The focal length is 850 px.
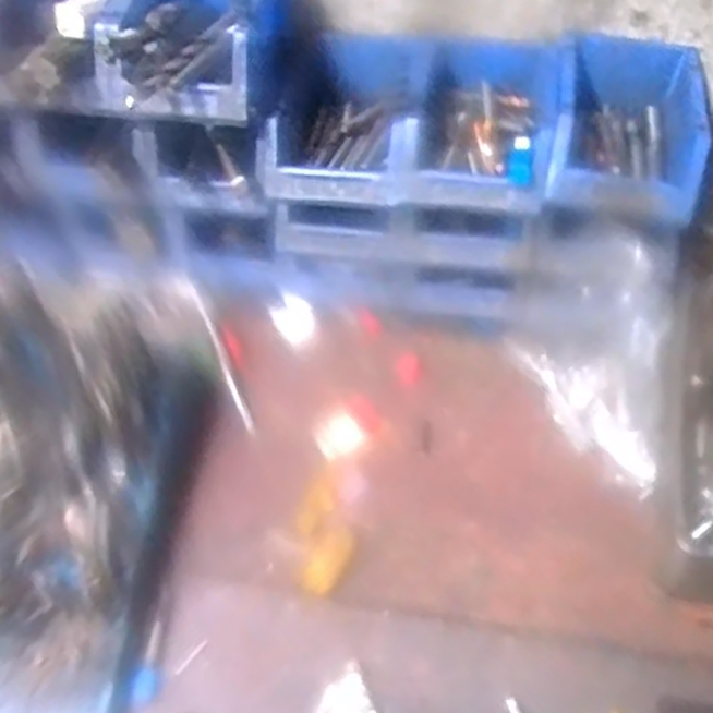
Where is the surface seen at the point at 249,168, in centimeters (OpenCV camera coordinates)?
(-8.3, -14.5, 66.0)

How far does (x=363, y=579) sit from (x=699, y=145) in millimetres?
392

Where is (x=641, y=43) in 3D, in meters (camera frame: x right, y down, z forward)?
(0.218, -0.240, 0.657)

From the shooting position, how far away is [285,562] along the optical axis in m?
0.64

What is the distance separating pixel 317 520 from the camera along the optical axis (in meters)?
0.66

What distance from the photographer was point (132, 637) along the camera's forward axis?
600 millimetres

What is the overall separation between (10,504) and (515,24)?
1.753 feet

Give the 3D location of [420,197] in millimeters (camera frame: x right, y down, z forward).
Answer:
(47, -117, 633)

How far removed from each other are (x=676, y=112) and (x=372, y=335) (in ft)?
0.98

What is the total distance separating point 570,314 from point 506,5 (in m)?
0.24

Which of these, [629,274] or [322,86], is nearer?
[629,274]

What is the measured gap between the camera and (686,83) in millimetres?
659

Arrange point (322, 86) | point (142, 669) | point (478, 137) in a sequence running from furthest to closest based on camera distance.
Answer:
point (322, 86) > point (478, 137) > point (142, 669)

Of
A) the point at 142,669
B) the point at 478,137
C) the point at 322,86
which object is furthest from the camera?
the point at 322,86

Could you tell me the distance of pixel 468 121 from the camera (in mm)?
663

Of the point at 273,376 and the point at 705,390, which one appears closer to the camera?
the point at 705,390

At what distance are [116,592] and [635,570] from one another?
0.37m

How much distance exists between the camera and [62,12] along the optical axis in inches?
23.69

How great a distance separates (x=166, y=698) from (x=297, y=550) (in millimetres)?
137

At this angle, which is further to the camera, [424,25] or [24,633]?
[424,25]

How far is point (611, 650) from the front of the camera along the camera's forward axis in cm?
58.5

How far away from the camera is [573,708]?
56.5 cm

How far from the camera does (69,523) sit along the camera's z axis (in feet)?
2.01
